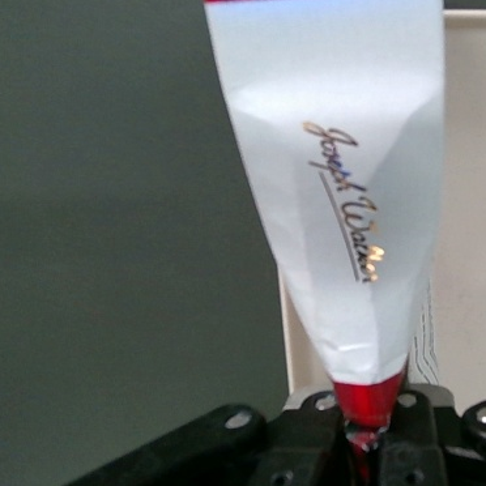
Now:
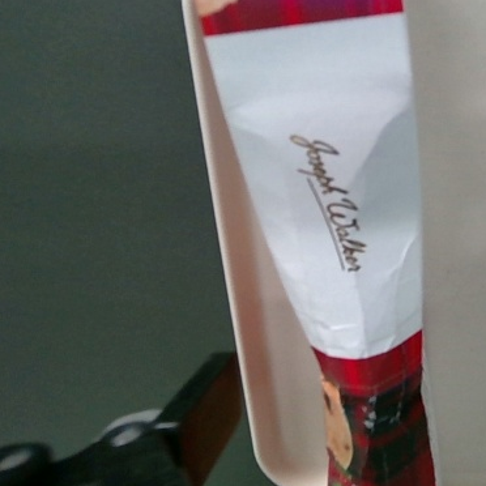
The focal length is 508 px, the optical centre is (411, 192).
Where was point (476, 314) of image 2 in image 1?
[482, 333]
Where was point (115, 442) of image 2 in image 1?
on the gripper
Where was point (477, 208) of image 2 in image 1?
[483, 244]
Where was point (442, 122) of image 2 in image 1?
[455, 175]
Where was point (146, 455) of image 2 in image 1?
on the gripper
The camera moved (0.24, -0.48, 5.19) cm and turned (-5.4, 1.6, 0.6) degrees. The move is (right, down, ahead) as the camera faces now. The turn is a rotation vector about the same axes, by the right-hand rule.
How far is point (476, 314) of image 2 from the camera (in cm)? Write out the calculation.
Match in image 1: (482, 333)
Lens distortion: small
With the camera's turn undone = (482, 333) rotated by (5.4, -1.6, -0.6) degrees = (467, 282)
Shift in y = 282 - 314 = -32 px
Pixels from centre = 282 - 192 = 90 px
Depth = (focal length * move down - pixels from centre * move ahead) / shift = (508 * (-0.48) - 90 * 5.19) / (-32) = (-243.84 - 467.1) / (-32) = -710.94 / (-32) = 22.2 cm
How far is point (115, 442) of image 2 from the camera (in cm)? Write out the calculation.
Match in image 1: it moves with the camera, so can't triangulate
Estimated depth: about 10.2 cm
